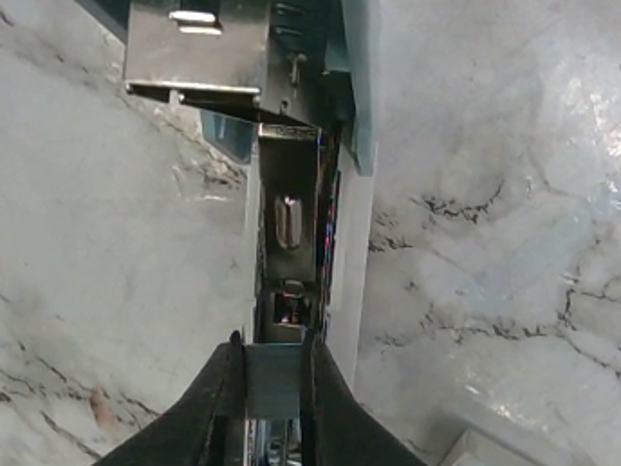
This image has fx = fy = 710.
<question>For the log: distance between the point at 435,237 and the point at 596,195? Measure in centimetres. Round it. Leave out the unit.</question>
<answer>4</answer>
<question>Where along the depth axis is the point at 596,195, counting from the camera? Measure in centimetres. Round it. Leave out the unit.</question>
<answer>17</answer>
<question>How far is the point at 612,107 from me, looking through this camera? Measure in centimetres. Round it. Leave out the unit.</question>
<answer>16</answer>
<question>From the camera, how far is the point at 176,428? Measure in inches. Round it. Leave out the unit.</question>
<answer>4</answer>
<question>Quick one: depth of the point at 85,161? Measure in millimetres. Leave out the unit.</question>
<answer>180</answer>
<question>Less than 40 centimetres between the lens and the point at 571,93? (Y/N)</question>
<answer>Y</answer>
